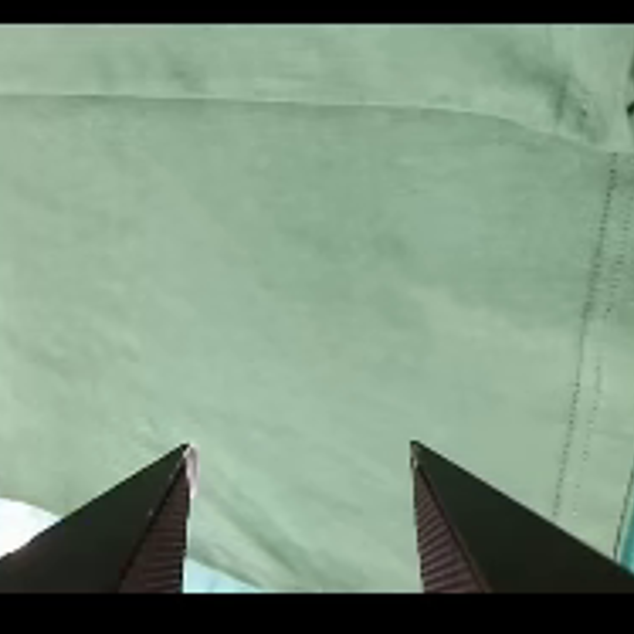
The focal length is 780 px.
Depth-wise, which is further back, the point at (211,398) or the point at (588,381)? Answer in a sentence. My answer is the point at (211,398).
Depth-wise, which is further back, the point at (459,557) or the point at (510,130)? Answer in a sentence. My answer is the point at (510,130).
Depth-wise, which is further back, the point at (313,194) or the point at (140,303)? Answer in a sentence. My answer is the point at (140,303).
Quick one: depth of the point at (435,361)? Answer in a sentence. It's about 30.9 cm away.
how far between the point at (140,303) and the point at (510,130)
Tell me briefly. About 17.6 cm, straight-line.
